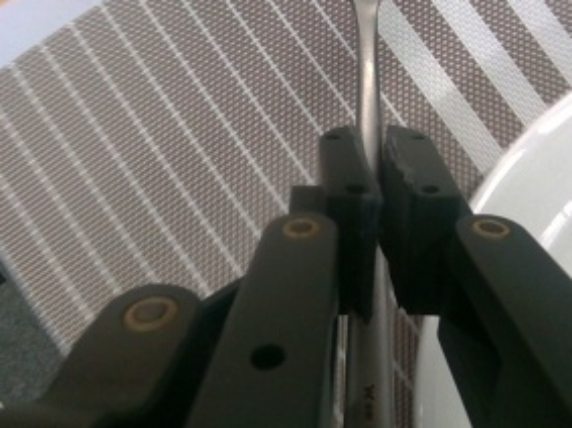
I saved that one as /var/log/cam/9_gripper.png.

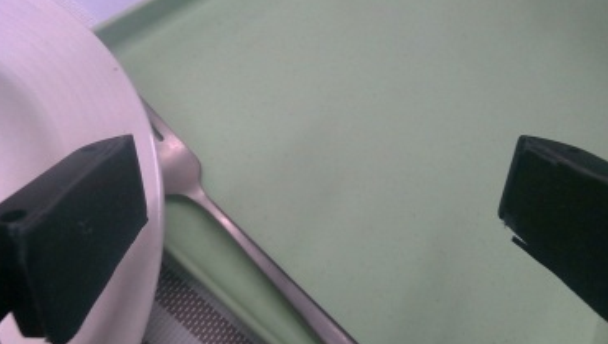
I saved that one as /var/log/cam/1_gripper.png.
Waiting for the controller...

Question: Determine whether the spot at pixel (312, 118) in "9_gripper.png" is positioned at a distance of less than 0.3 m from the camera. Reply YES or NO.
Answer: YES

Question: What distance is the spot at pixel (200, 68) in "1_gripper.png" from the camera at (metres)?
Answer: ~0.170 m

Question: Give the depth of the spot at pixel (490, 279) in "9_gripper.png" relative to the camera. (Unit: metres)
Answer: ~0.063 m

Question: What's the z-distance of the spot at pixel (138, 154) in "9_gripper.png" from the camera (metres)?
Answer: ~0.160 m

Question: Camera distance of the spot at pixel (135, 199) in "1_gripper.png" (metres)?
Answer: ~0.081 m

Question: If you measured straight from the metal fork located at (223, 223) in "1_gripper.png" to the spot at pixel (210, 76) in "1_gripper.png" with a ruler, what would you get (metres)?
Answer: ~0.072 m

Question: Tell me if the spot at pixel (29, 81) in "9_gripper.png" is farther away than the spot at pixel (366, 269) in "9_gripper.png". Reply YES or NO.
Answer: YES

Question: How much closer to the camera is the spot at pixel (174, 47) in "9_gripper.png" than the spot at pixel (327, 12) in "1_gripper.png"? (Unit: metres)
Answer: 0.043 m

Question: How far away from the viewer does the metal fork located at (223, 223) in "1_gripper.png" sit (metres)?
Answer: ~0.143 m

